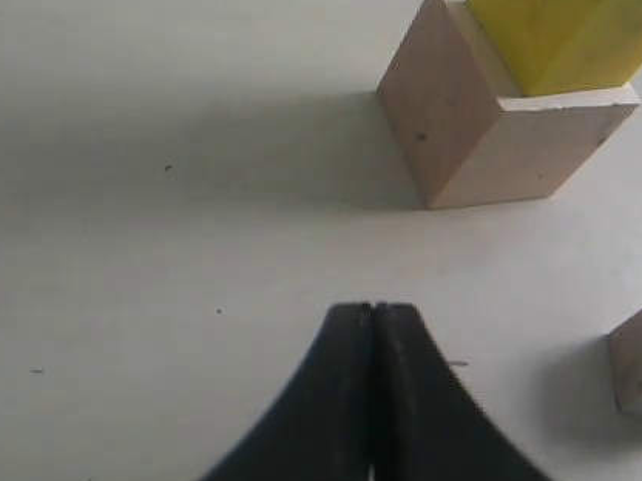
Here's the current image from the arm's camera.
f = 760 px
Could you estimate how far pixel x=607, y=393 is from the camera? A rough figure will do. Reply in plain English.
The camera sees pixel x=607, y=393 at a depth of 35 cm.
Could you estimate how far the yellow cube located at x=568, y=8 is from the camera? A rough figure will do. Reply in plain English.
The camera sees the yellow cube located at x=568, y=8 at a depth of 28 cm.
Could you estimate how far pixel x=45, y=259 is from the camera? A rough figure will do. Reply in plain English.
The camera sees pixel x=45, y=259 at a depth of 30 cm.
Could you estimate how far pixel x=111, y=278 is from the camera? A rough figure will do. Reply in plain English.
The camera sees pixel x=111, y=278 at a depth of 31 cm.
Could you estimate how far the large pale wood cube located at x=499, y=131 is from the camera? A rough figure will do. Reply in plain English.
The camera sees the large pale wood cube located at x=499, y=131 at a depth of 32 cm.
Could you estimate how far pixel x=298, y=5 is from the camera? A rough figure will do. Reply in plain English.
The camera sees pixel x=298, y=5 at a depth of 42 cm.
